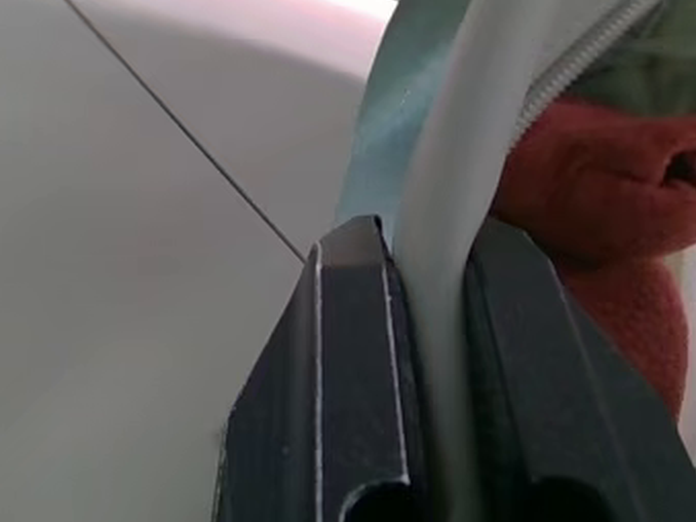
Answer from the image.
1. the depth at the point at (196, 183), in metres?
0.264 metres
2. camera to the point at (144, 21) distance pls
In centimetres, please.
29.3 centimetres
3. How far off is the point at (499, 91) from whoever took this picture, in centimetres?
8.3 centimetres
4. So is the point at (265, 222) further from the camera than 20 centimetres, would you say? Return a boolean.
True
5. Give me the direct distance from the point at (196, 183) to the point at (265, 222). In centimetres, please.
2.6 centimetres
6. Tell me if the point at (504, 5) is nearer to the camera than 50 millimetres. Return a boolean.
False
